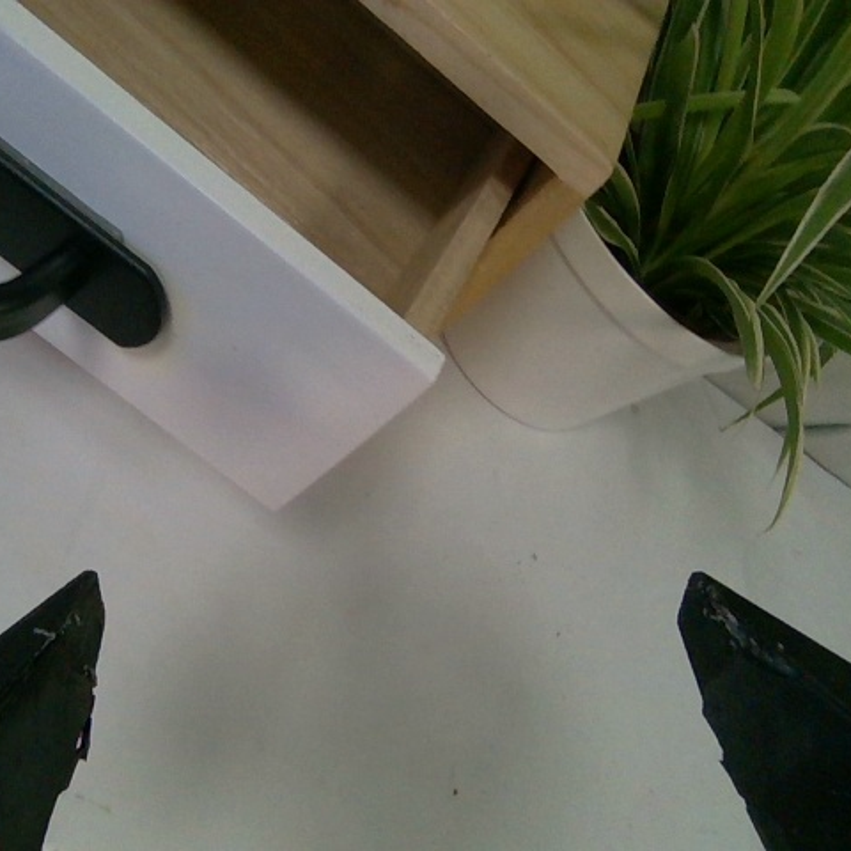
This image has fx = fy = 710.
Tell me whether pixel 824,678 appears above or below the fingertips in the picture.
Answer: Pixel 824,678 appears below the fingertips in the picture.
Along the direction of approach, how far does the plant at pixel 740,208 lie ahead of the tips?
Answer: Approximately 0.268 m.
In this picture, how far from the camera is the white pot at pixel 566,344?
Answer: It's about 0.379 m away.
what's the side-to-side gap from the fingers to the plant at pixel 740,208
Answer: Probably 0.191 m right.
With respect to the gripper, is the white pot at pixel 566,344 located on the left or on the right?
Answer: Right!
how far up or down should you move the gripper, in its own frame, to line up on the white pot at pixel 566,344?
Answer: It's 0.078 m down.
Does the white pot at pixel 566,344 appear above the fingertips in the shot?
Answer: Yes.
